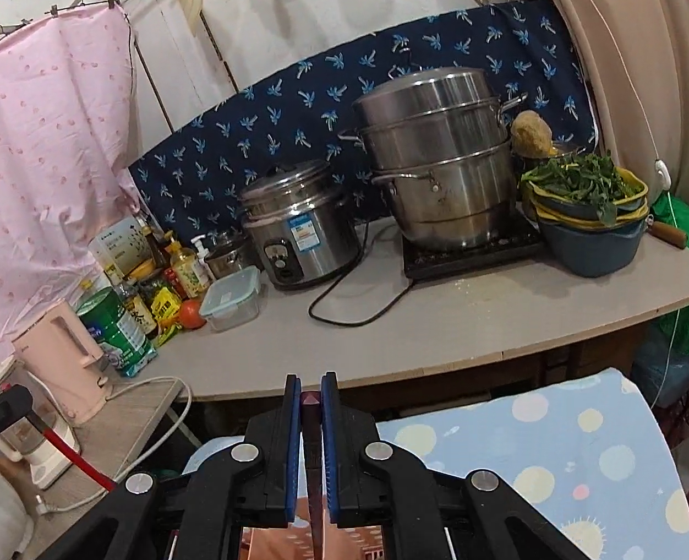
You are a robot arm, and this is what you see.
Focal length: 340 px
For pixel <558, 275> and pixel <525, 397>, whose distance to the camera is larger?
Pixel <558, 275>
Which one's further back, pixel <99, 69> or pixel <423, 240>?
Pixel <99, 69>
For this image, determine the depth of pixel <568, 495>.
Approx. 240 mm
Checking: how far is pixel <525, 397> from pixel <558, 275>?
Approx. 259 mm
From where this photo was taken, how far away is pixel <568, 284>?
Approx. 491 mm
